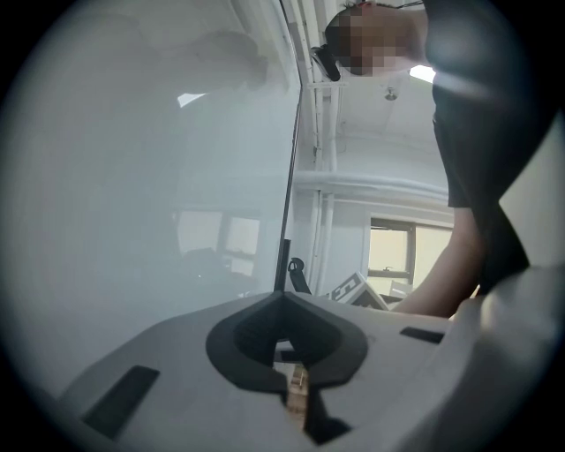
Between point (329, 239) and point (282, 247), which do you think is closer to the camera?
point (282, 247)

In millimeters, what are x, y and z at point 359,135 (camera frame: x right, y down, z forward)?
(1359, -1615, 1898)

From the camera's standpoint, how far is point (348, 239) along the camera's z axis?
187.1 centimetres

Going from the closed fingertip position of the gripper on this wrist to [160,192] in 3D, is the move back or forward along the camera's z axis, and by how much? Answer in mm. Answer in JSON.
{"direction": "back", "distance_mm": 53}

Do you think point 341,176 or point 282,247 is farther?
point 341,176

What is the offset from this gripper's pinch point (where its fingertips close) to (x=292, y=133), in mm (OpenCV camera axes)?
(16, -289, 187)

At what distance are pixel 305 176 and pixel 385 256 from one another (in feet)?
6.169

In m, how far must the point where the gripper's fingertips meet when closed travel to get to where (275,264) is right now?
0.160

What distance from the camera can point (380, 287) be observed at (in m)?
1.803

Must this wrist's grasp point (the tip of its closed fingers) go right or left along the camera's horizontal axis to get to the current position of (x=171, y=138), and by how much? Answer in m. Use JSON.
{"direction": "left", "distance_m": 0.072}

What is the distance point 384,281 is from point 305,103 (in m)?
3.089

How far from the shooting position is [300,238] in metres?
2.015

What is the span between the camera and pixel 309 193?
6.931 ft

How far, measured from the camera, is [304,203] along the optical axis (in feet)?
6.919

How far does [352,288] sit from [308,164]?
2.215 meters

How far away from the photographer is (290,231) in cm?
187.1

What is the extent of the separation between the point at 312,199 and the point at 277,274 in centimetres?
196.7

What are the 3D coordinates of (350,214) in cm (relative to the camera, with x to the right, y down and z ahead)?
(105.2, -17.7, 192.8)

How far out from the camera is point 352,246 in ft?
6.039

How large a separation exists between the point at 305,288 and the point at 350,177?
4.822 ft

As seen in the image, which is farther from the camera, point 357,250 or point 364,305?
point 357,250

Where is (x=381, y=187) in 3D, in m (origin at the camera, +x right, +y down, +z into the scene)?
(1.240, -0.488, 1.414)

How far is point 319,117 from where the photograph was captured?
1385 millimetres

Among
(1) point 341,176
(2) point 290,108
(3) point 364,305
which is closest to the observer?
(3) point 364,305

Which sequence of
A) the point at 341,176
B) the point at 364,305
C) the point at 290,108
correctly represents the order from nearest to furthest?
the point at 364,305 → the point at 290,108 → the point at 341,176

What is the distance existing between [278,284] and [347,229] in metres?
1.914

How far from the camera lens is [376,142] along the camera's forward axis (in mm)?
1834
